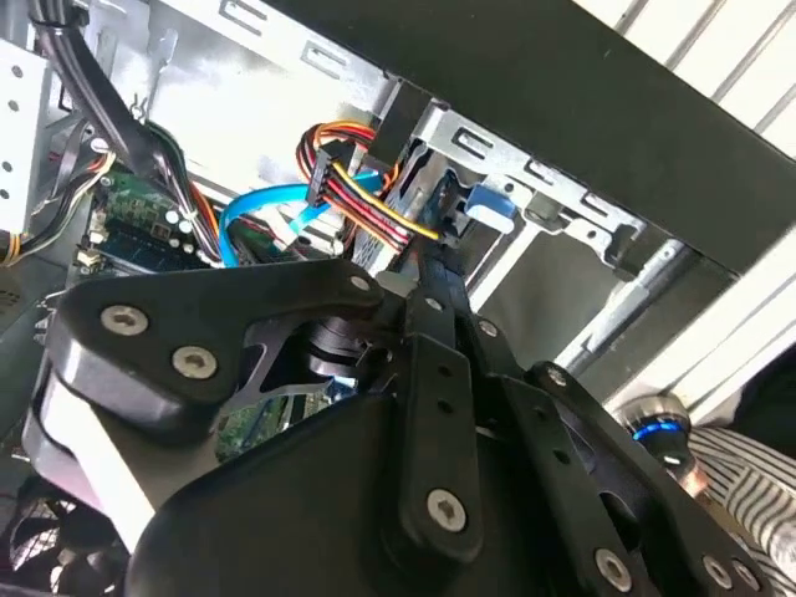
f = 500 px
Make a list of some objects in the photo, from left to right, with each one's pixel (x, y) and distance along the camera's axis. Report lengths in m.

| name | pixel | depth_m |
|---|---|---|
| black computer fan | [59, 544] | 0.327 |
| black cable bundle | [60, 36] | 0.155 |
| black cable bundle | [62, 212] | 0.308 |
| green circuit board | [131, 200] | 0.310 |
| green circuit board | [244, 429] | 0.429 |
| multicolored power cable | [367, 210] | 0.171 |

